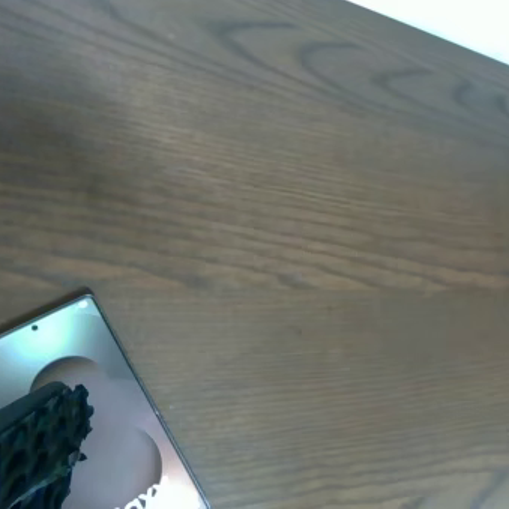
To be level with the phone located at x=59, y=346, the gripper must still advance 16.7 centimeters.
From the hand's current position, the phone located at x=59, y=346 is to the left.
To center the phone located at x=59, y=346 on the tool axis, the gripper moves 15.1 centimeters to the left and 11.8 centimeters down.
